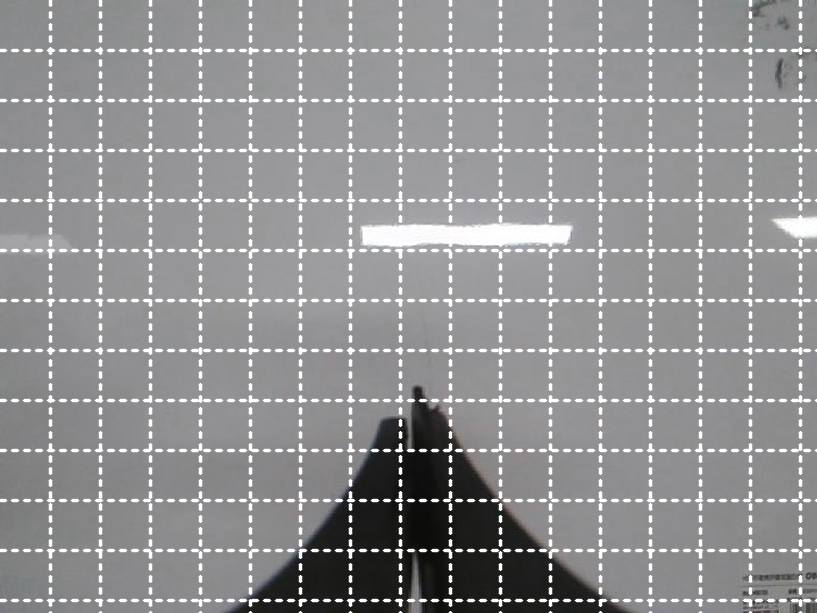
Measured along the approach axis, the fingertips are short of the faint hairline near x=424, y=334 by 174 mm.
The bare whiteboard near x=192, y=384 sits 220 mm from the gripper's fingertips.
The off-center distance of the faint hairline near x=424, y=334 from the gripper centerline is 5 mm to the right.
